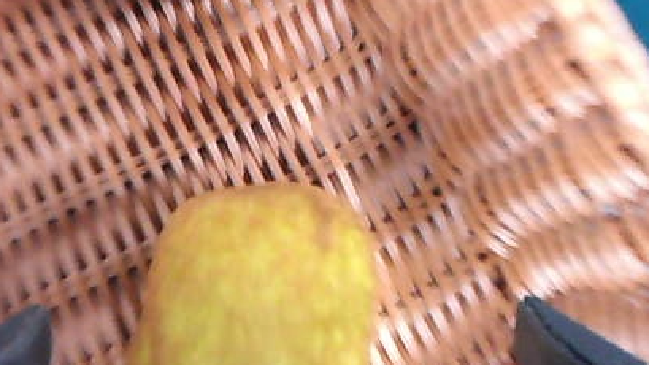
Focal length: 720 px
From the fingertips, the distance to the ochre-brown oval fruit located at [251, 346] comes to 0.02 metres.
